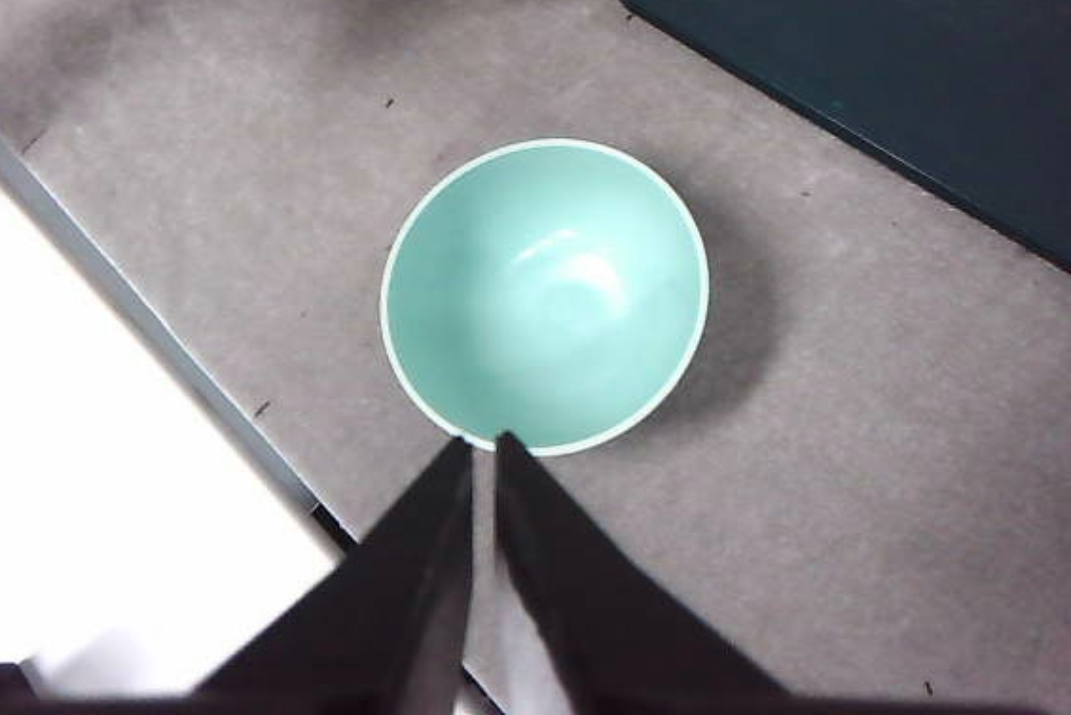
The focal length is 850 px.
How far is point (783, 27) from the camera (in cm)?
37.3
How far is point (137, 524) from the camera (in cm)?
37.5
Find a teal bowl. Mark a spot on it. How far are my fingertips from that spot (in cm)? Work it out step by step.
Where the fingertips would meet: at (486, 462), depth ~ 12.3 cm
Teal bowl: at (546, 283), depth ~ 36.2 cm
Ahead = object depth - fingertip depth = 36.2 - 12.3 = 23.9 cm
Right of the fingertips ~ 2.8 cm
Down from the fingertips ~ -1.8 cm
Straight-line distance = sqrt(ahead**2 + right**2 + down**2) = sqrt(23.9**2 + 2.8**2 + (-1.8)**2) = 24.1 cm
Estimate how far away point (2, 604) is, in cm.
38.0
